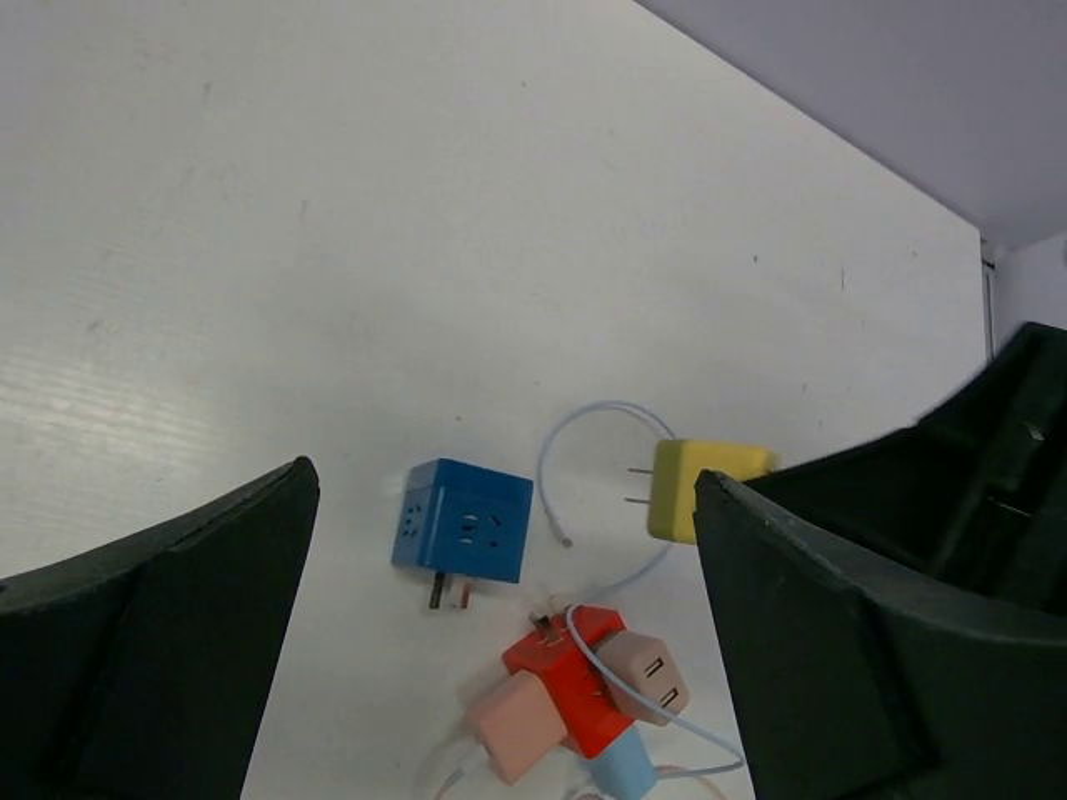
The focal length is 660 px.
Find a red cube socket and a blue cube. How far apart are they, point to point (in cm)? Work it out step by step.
Red cube socket: pixel (546, 654), depth: about 37.6 cm
Blue cube: pixel (464, 512), depth: about 35.1 cm
Gap across the image: about 9.7 cm
Depth gap = 37.6 - 35.1 = 2.5 cm
Straight-line distance = sqrt(gap across the image^2 + depth gap^2) = sqrt(9.7^2 + 2.5^2) = 10.0 cm
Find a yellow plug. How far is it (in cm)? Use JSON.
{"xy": [684, 459], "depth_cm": 26.6}
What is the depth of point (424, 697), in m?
0.381
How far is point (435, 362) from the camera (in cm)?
42.4
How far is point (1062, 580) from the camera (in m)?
0.176
